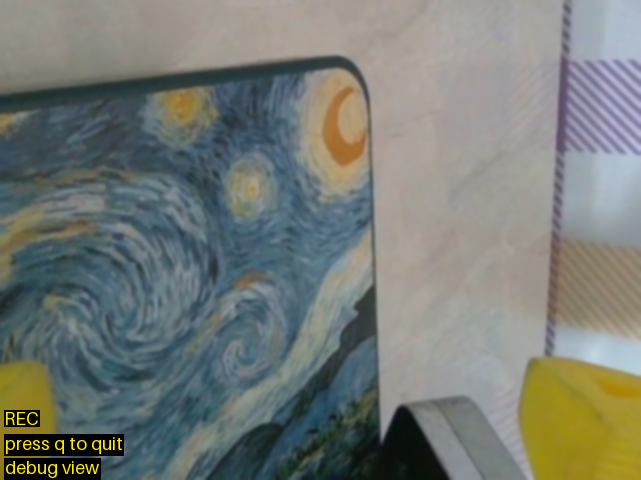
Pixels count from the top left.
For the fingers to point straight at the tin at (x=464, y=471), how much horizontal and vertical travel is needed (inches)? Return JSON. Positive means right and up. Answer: {"right_in": 1.9, "up_in": -2.7}
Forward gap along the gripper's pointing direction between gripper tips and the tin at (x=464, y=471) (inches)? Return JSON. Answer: {"value_in": 1.5}
